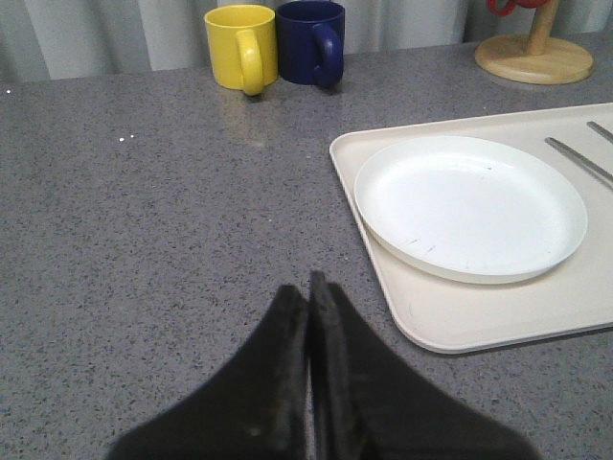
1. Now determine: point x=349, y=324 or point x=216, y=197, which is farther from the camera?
point x=216, y=197
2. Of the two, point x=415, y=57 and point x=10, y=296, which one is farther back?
point x=415, y=57
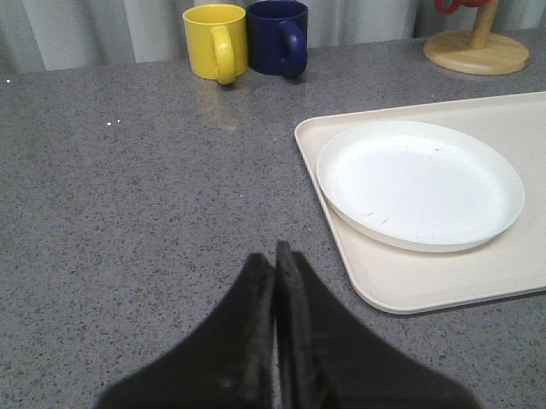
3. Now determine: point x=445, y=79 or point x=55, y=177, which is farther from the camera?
point x=445, y=79
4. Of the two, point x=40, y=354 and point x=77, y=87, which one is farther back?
point x=77, y=87
